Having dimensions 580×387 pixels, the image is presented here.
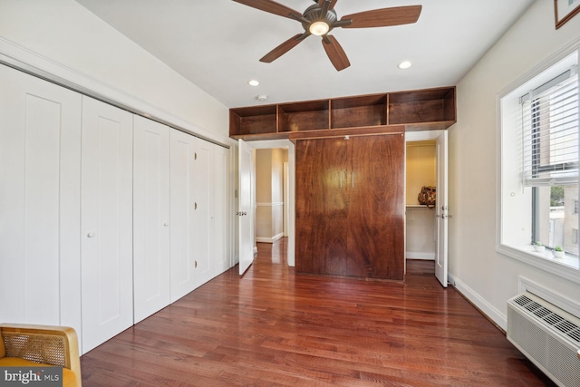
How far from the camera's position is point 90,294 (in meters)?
1.86

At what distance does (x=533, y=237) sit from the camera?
6.79 feet

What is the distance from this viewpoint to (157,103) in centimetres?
246

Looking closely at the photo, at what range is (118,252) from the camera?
2098 millimetres

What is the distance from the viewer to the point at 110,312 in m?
2.02

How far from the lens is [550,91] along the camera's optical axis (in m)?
1.81

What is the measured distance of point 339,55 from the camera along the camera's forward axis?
2043 millimetres

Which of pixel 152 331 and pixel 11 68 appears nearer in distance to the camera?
pixel 11 68

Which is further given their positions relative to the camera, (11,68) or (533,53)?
(533,53)

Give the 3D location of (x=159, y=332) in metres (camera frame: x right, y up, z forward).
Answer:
(-1.15, -1.21, 2.12)

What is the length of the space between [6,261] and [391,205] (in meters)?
3.66

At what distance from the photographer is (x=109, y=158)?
1996 millimetres

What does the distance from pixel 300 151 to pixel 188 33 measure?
2070mm

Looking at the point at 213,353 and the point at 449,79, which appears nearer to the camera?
the point at 213,353

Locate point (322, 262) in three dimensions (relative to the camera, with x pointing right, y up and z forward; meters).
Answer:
(0.48, -1.03, 3.64)

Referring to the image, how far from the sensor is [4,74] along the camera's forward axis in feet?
4.60

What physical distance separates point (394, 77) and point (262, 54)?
161 centimetres

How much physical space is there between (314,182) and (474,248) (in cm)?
208

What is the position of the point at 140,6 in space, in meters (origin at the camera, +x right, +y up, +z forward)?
(-1.11, 1.39, 1.80)

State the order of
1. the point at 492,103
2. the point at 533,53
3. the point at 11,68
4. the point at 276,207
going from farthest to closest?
the point at 276,207 > the point at 492,103 > the point at 533,53 > the point at 11,68

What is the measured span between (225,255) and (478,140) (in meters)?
3.62

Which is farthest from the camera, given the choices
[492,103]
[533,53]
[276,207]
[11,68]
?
[276,207]

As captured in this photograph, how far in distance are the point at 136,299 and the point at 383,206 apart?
10.1 ft
